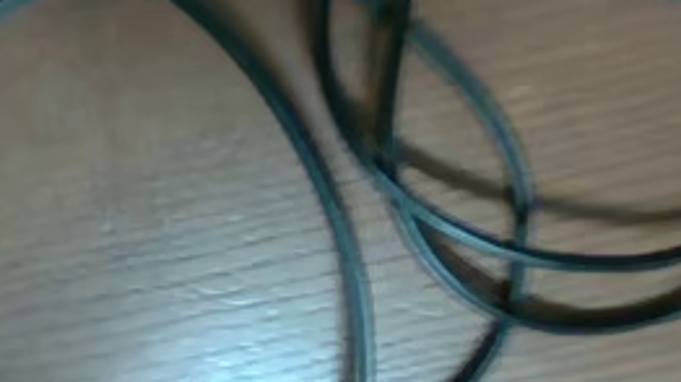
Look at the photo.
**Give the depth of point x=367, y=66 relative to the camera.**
approx. 20.8 centimeters

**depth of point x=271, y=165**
approx. 20.8 centimeters

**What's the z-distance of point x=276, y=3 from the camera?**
approx. 20.3 centimeters

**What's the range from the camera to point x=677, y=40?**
approx. 22.1 centimeters

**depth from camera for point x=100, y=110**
approx. 19.9 centimeters

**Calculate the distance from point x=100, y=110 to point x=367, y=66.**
approx. 6.4 centimeters

